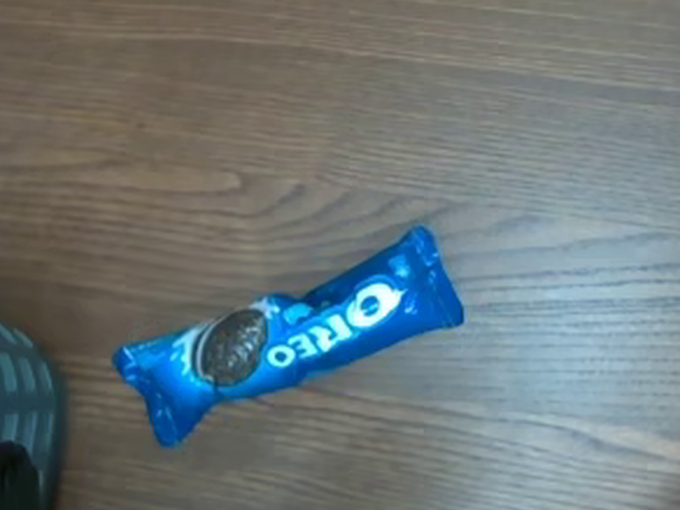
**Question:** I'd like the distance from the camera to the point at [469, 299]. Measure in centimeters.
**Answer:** Approximately 45.5 centimeters.

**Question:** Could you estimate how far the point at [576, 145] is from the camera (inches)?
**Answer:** Approximately 18.1 inches.

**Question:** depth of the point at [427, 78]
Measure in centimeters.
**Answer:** Approximately 47.8 centimeters.

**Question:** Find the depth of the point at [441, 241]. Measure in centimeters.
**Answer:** Approximately 46.2 centimeters.

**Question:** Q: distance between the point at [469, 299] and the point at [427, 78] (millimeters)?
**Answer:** Approximately 144 millimeters.

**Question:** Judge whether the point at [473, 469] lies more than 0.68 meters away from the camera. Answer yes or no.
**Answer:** No.

